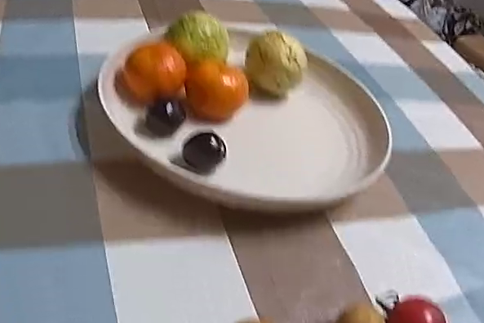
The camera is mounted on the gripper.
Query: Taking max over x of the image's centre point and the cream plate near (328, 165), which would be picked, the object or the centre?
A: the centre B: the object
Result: B
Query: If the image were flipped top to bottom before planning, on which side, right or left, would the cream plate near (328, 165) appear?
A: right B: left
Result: A
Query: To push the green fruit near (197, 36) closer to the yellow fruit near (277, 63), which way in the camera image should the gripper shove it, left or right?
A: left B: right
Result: B
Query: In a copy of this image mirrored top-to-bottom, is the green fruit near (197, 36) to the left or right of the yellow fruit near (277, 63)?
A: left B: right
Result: A
